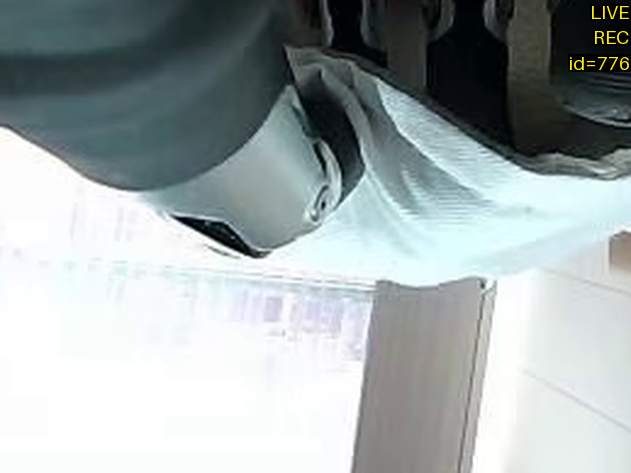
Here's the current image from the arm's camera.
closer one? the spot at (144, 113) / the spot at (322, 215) spot at (144, 113)
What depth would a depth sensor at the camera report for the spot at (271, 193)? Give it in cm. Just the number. 12.2
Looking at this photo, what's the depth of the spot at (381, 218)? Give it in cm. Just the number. 13.2
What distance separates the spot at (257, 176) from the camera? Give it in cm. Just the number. 11.8
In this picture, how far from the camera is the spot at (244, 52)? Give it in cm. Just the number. 9.5
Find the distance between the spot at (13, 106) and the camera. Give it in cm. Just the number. 8.7
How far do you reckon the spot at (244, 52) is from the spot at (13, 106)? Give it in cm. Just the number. 2.7
